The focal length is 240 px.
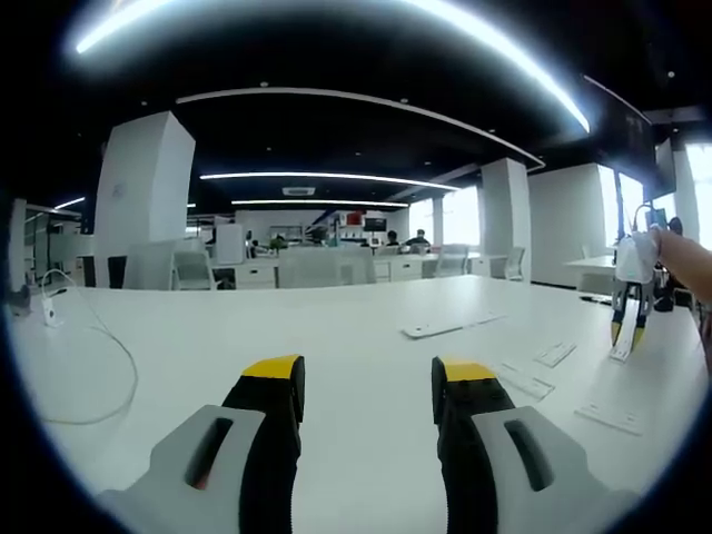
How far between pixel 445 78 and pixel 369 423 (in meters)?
3.050

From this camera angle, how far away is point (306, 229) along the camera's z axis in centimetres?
534.8

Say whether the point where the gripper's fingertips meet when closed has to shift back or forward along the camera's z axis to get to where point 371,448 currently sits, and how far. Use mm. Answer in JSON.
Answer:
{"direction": "forward", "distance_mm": 36}

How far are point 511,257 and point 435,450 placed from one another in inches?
155.87

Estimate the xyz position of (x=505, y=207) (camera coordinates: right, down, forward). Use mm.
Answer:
(2573, -1001, 3651)

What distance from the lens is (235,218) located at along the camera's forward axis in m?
5.050

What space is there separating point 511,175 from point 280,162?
4523 mm

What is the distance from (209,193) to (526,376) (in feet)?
21.893

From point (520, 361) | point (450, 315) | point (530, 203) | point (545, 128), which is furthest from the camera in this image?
point (530, 203)

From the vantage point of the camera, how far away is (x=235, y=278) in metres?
2.135

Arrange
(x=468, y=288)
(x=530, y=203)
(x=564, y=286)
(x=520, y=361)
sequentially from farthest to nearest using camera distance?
(x=530, y=203), (x=564, y=286), (x=468, y=288), (x=520, y=361)

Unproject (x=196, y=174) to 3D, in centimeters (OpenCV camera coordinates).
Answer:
(-386.2, -201.8, 406.3)

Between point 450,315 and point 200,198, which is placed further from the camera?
point 200,198

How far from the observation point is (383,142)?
146.81 inches

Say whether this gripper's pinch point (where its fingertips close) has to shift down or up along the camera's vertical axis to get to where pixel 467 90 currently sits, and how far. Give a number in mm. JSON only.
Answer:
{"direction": "up", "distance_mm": 2176}

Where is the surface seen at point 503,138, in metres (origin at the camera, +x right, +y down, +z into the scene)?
(2.360, -2.108, 3.072)

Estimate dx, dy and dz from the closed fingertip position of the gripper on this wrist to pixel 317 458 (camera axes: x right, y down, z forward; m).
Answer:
(-0.038, 0.117, 0.019)

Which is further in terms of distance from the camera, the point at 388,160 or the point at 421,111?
the point at 388,160

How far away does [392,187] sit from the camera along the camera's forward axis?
541.3 centimetres

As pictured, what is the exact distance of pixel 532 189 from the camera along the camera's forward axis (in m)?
4.135

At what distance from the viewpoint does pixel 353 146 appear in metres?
3.859

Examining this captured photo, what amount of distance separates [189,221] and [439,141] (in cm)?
600.6

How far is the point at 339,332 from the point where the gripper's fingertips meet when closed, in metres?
0.374

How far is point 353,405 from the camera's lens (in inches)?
9.08

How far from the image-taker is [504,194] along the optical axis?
3.644 meters

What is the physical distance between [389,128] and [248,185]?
361.5cm
